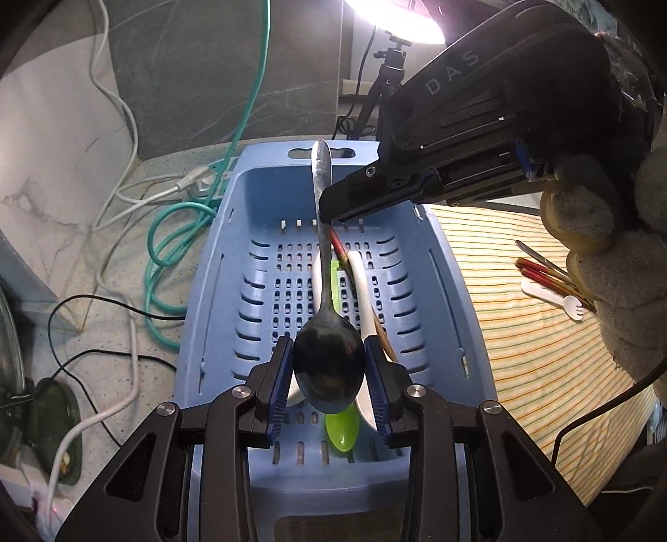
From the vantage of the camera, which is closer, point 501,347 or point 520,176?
point 520,176

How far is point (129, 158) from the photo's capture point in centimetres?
29.9

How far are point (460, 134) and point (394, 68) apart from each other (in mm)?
263

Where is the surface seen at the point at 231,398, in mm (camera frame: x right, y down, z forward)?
(-32, 39, 72)

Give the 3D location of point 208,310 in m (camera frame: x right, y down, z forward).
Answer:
(-0.078, 0.022, 0.153)

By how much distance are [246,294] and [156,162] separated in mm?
335

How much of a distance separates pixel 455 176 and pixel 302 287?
167mm

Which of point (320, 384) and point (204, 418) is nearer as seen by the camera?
point (204, 418)

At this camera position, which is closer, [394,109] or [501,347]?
[394,109]

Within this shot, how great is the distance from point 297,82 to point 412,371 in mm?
390

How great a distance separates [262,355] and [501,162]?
0.697 ft

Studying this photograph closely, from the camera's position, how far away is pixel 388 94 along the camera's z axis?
0.261 meters

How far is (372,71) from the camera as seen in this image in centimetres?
32.2

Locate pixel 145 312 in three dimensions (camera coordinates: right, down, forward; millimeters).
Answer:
(-183, 35, 207)

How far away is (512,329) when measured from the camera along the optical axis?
19.1 cm

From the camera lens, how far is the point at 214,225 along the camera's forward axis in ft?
0.600

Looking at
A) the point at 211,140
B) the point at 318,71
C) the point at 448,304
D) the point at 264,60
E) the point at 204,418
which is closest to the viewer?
the point at 204,418

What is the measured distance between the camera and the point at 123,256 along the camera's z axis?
268 mm

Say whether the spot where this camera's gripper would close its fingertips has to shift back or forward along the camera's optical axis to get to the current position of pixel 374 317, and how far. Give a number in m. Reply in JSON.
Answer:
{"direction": "forward", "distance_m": 0.084}

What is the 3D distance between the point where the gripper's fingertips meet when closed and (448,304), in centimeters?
9.1

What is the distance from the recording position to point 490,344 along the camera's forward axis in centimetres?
18.1

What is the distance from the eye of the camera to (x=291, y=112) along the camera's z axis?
331 mm

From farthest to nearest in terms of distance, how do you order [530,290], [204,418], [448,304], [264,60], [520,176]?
[530,290], [264,60], [448,304], [520,176], [204,418]

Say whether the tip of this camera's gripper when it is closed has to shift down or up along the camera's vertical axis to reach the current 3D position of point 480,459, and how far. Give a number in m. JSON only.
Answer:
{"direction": "down", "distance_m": 0.018}

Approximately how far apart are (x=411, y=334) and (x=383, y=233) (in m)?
0.123

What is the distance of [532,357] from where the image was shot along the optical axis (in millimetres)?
173

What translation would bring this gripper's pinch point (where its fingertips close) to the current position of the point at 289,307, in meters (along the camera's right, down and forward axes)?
(-0.036, -0.007, 0.100)
